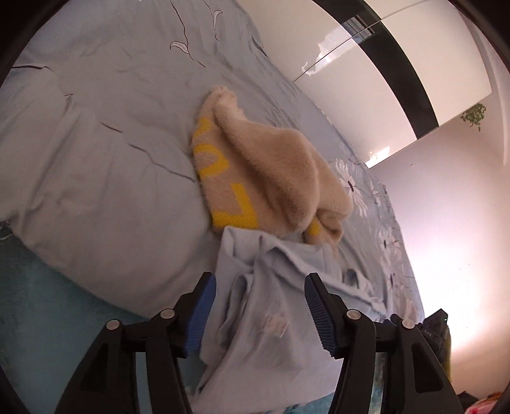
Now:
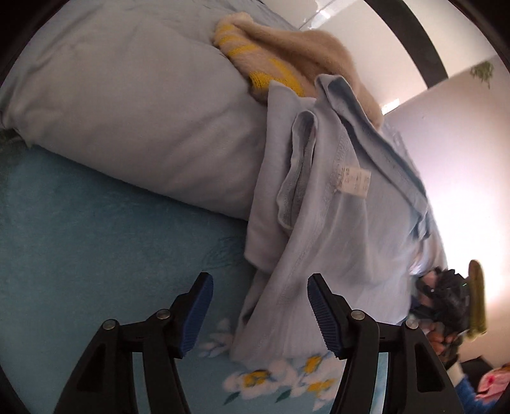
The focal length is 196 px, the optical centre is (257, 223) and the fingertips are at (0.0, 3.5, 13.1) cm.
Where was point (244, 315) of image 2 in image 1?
[199, 387]
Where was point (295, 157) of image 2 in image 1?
[232, 310]
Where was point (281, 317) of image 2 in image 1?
[221, 395]
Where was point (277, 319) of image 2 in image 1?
[218, 395]
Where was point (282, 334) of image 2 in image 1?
[222, 403]
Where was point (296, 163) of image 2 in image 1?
[232, 314]
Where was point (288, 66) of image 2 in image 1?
[250, 189]
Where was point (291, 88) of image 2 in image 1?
[245, 227]
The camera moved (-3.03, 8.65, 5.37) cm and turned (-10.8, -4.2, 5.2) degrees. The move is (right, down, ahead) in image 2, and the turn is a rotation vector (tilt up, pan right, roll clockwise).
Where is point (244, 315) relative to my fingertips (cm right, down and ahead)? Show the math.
Match in image 1: (199, 387)
Lens distortion: too large to triangulate
Estimated depth ~ 12.0 cm
Right of the camera ~ -0.8 cm
Down from the camera ~ 6.1 cm
From the fingertips = (right, down, depth) - fingertips = (-0.8, 6.1, 12.0) - (0.0, 3.5, 13.1) = (-0.8, 2.6, -1.1) cm
Between the fingers? no
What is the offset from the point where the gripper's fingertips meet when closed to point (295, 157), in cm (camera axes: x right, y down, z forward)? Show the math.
Match in image 1: (232, 310)
Lens distortion: too large to triangulate
Estimated depth ~ 11.3 cm
Right of the camera ~ 2.3 cm
Down from the camera ~ -4.0 cm
From the fingertips = (right, down, depth) - fingertips = (2.3, -4.0, 11.3) - (0.0, 3.5, 13.1) = (2.3, -7.5, -1.8) cm
Between the fingers? no
